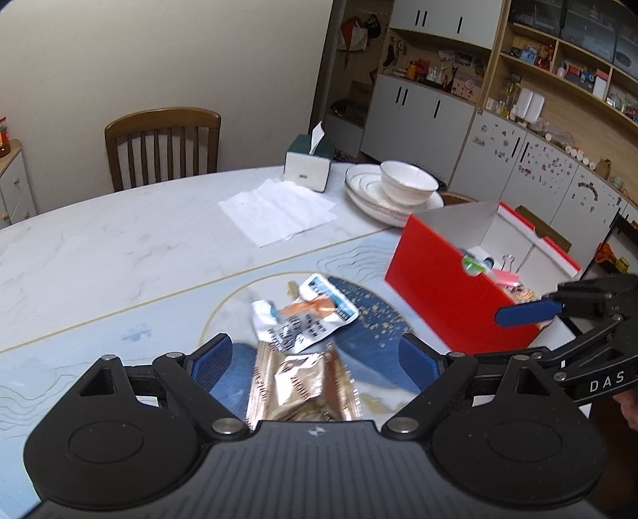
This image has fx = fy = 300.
1. Of pixel <310, 27> and pixel <544, 128>, which one is farther from the camera? Reply in plain English.
Pixel <544, 128>, it's more distant.
2. Where in the image can you see the brown foil wrapper?
<303, 385>
3. I want to know how far pixel <237, 242> is from the camera. Answer in cm. Reply in plain English.
Roughly 41.9 centimetres.
4. For my depth test, please say which of pixel <131, 164> and the tissue box at <308, 162> is the farther object. Reply in plain English.
Pixel <131, 164>, it's more distant.
5. Camera-to-white-and-blue snack packet at <305, 315> range, in cm? Reply in plain English.
Depth: 31.8 centimetres.
